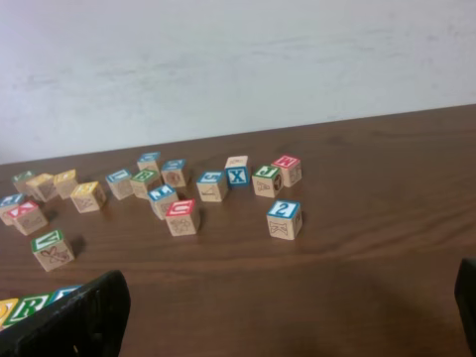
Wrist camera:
- Under 23cm from my fingertips to the green block located at (40, 243)?
A: No
B: Yes
- A
